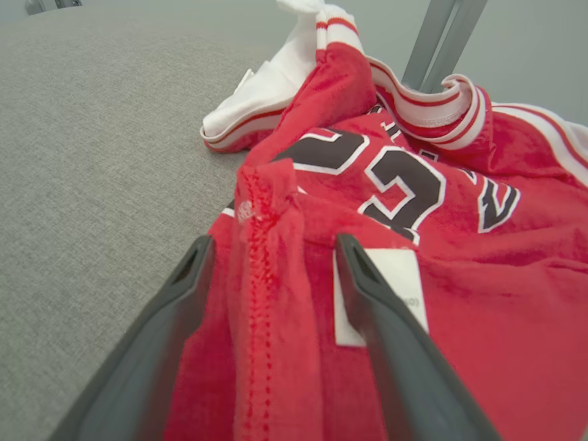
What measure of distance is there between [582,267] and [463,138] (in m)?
0.088

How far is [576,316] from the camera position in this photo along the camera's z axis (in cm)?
12.8

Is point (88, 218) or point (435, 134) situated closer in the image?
point (88, 218)

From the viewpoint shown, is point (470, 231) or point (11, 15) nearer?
point (470, 231)

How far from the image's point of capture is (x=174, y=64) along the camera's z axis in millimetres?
269

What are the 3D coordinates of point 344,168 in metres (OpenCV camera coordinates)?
(0.022, -0.023, 0.135)

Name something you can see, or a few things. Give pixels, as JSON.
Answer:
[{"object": "white label", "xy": [398, 275]}]

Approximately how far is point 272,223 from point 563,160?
0.208 metres

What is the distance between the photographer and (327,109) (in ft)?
0.502

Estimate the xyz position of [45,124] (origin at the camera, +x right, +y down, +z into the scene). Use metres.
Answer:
(-0.179, -0.070, 0.196)

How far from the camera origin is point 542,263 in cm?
14.2

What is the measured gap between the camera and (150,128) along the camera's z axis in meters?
0.202

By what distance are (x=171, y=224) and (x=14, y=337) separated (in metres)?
0.083

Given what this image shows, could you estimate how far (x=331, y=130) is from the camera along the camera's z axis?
0.141 metres

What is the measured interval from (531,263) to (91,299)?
0.654ft

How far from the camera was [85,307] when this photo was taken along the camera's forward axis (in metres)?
0.124

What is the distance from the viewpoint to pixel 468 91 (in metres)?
0.180

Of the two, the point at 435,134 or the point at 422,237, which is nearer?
the point at 422,237
